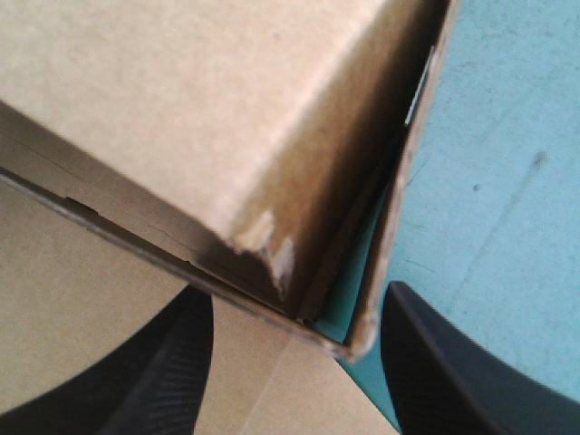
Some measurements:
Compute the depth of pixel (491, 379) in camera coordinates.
7.5 cm.
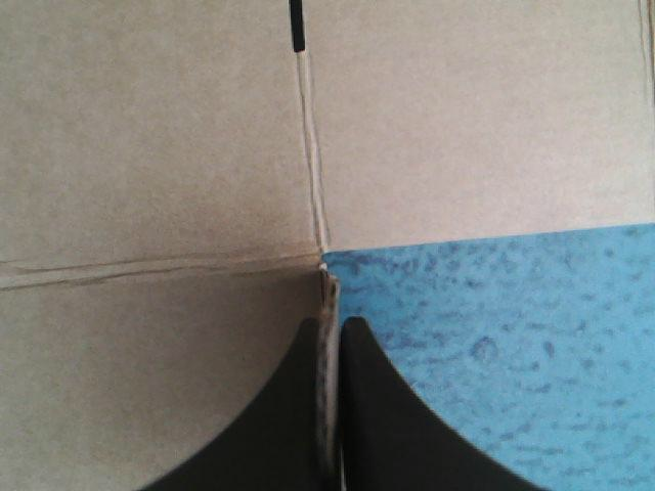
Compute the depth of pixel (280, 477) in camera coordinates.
6.1 cm.
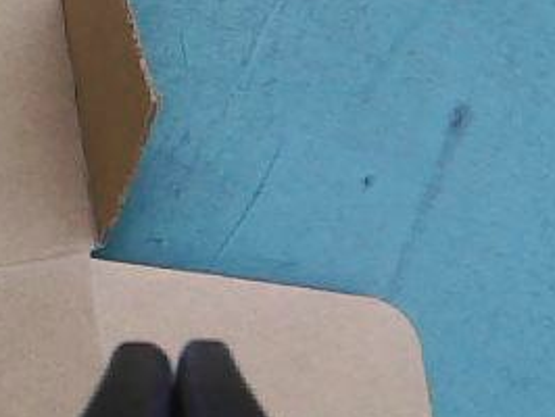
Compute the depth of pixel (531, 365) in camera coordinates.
35.6 cm.
